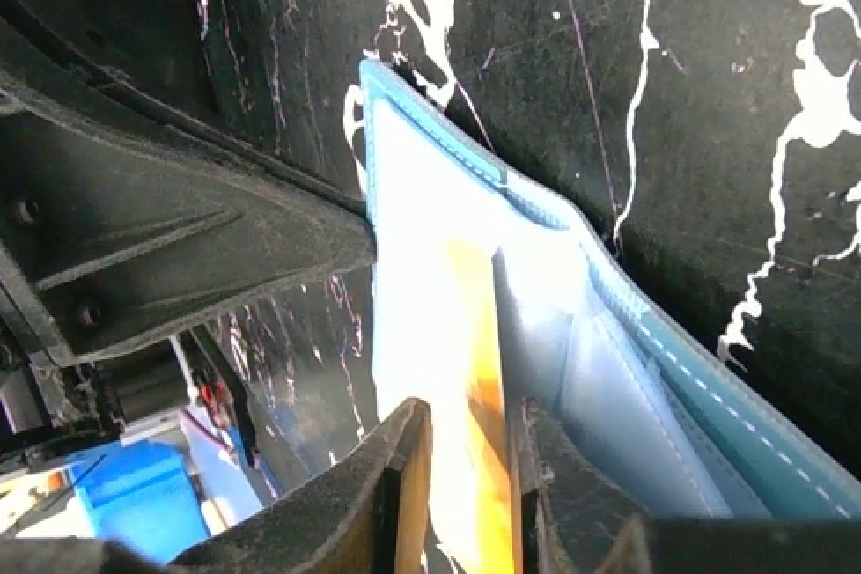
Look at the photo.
Prompt: I need to know whether the pocket at (632, 411) is less than 20 mm from the hand's fingertips.
Response: no

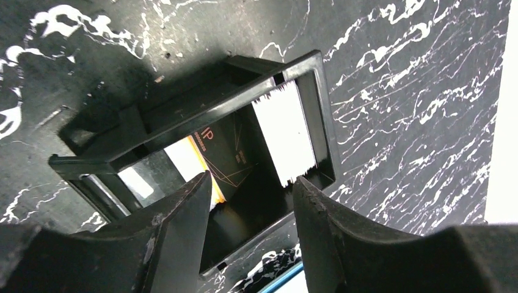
Prompt: I need to know whether the black box at (318, 109) is less than 200 mm from the hand's fingertips.
Response: yes

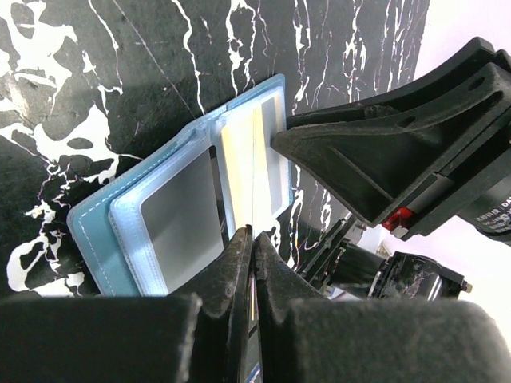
Prompt: I need to know whether the card holder at (164, 212) is less than 60 mm from the hand's fingertips.
Response: yes

